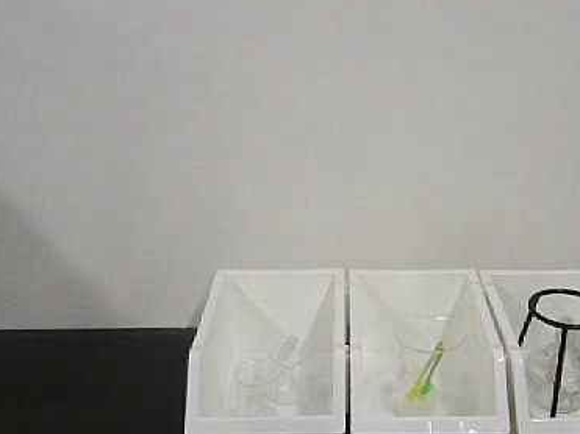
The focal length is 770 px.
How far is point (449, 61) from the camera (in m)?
0.885
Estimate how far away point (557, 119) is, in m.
0.913
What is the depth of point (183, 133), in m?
0.911
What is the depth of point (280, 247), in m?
0.976
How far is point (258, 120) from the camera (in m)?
0.909
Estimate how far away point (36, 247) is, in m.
0.977
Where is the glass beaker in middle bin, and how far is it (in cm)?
(424, 353), 94.0 cm
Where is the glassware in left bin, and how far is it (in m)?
(271, 386), 0.854 m
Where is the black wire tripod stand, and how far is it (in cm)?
(533, 316), 92.7 cm
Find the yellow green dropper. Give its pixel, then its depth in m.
(422, 387), 0.858 m
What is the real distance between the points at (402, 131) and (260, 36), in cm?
19.8
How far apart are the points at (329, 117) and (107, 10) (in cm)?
27.5
